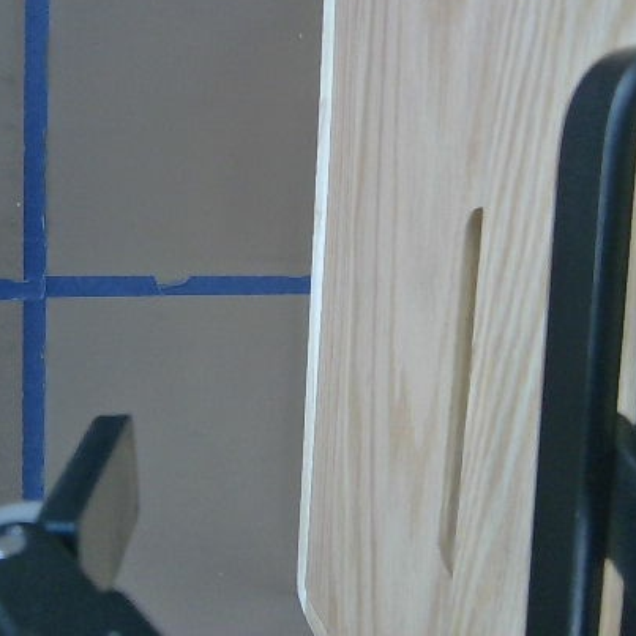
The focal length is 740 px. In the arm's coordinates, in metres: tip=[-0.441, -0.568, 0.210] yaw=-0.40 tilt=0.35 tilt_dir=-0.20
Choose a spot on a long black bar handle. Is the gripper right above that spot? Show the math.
Long black bar handle: pixel (616, 90)
Going straight down, the gripper lands at: (189, 280)
Error right in the image ≈ 0.035 m
Error up in the image ≈ 0.070 m
Image right, in the arm's axes = (cos(yaw), sin(yaw)) = (cos(-0.40), sin(-0.40)) = (0.921, -0.389)
Image up, in the arm's axes = (-sin(yaw), cos(yaw)) = (0.389, 0.921)
Move = error right * image right + error up * image up = 0.035 * (0.921, -0.389) + 0.070 * (0.389, 0.921) = (0.059, 0.051) m
New position = tip + move = (-0.441, -0.568) + (0.059, 0.051) = (-0.382, -0.517) m
Distance to move = sqrt(0.059^2 + 0.051^2) = 0.078 m
Lined up (within 0.02 m)? 0.078 >= 0.02, so no
